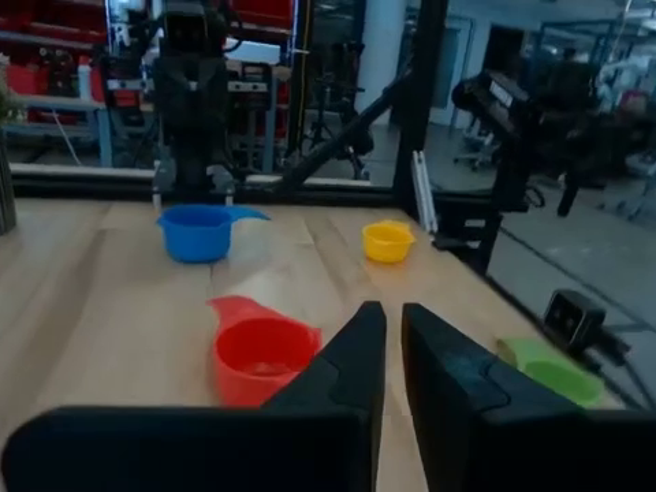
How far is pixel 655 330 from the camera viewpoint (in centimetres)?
210.6

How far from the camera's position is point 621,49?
366.2 centimetres

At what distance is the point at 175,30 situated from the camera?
1.700ft

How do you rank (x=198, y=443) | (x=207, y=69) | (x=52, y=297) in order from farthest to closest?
1. (x=207, y=69)
2. (x=52, y=297)
3. (x=198, y=443)

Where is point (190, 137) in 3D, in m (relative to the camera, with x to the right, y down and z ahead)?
(-0.209, -0.166, 0.695)

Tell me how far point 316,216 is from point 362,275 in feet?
0.686

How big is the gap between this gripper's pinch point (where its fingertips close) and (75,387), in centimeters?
30.8

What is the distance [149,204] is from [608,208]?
4.381 metres

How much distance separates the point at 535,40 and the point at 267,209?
13.562 ft

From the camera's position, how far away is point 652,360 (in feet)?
6.135

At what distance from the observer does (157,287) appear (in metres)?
0.469

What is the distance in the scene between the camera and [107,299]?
0.439 meters

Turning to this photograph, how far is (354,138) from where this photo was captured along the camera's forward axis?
2.438ft

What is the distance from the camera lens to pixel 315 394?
62 millimetres

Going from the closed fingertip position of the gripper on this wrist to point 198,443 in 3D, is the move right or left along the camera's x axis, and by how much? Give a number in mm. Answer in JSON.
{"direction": "left", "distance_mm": 28}

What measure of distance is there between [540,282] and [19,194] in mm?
2455

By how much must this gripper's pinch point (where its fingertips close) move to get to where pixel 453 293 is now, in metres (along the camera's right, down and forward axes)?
(0.132, 0.036, 0.412)

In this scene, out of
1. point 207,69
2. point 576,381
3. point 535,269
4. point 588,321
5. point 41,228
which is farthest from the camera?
point 535,269

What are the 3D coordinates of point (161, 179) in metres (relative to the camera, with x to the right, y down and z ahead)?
(-0.260, -0.104, 0.718)

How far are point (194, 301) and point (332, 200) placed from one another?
38.6 centimetres

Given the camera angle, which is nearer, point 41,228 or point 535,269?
point 41,228

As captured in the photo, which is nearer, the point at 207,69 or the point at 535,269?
the point at 207,69

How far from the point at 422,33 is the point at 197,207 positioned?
445 millimetres

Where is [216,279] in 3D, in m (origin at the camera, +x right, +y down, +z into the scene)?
(-0.121, 0.037, 0.496)

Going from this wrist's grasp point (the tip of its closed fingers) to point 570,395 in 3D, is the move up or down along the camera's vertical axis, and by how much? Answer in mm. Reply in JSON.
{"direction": "down", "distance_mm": 98}

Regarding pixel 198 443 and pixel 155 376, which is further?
pixel 155 376

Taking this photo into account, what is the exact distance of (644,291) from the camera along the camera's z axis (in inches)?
98.54
